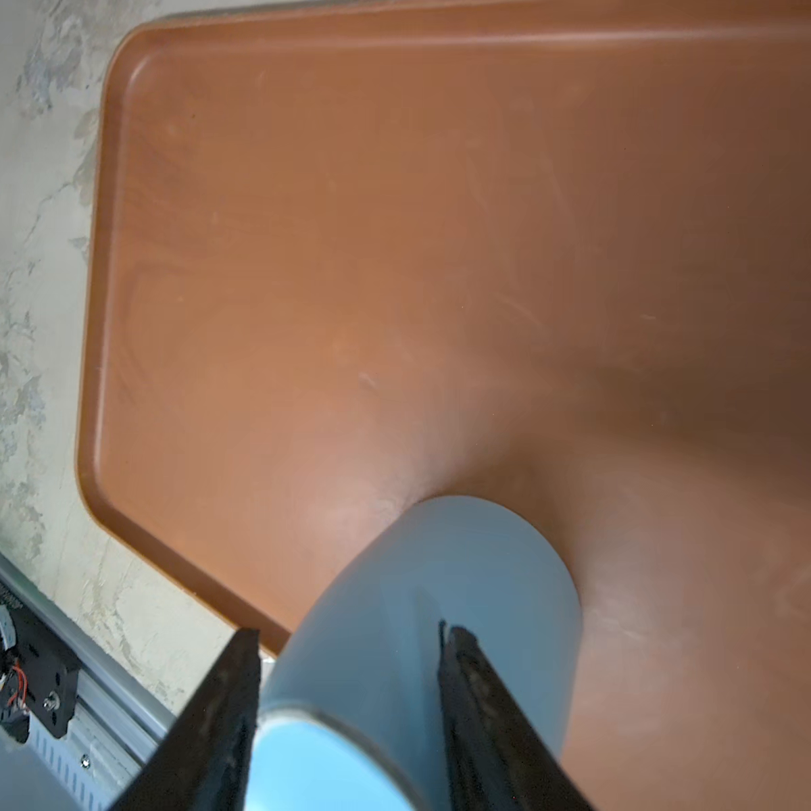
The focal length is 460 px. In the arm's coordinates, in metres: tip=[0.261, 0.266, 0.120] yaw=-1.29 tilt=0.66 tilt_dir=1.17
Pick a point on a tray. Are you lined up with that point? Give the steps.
Tray: at (411, 245)
Where the gripper would land if it went straight down: (475, 520)
Error right in the picture ≈ -0.027 m
Error up in the picture ≈ 0.102 m
Picture right, in the arm's axes = (cos(yaw), sin(yaw)) = (cos(-1.29), sin(-1.29)) = (0.277, -0.961)
Picture up, in the arm's axes = (-sin(yaw), cos(yaw)) = (0.961, 0.277)
Move = error right · picture right + error up · picture up = -0.027 · (0.277, -0.961) + 0.102 · (0.961, 0.277) = (0.091, 0.054) m
Target = tip + move = (0.261, 0.266) + (0.091, 0.054) = (0.352, 0.320) m
Distance to move = √(0.091² + 0.054²) = 0.106 m
Lined up (within 0.02 m)? 0.106 ≥ 0.02, so no
